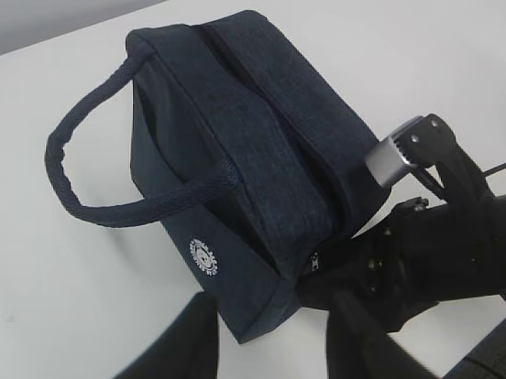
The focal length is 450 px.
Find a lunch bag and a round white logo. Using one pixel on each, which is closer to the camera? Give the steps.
Lunch bag: pixel (247, 137), depth ≈ 25.5 cm
Round white logo: pixel (205, 255), depth ≈ 32.8 cm
Depths: 25.5 < 32.8
Answer: lunch bag
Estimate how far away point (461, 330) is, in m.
0.425
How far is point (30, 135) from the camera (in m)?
0.478
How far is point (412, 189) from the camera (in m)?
0.498
